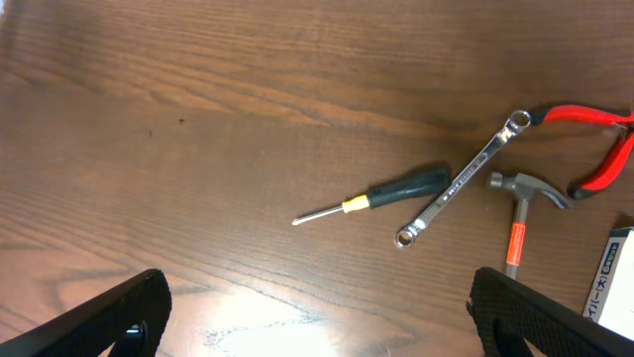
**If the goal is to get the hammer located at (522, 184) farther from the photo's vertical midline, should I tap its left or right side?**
left

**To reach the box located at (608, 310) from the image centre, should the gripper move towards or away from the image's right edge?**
towards

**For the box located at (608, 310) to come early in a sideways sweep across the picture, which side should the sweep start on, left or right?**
right

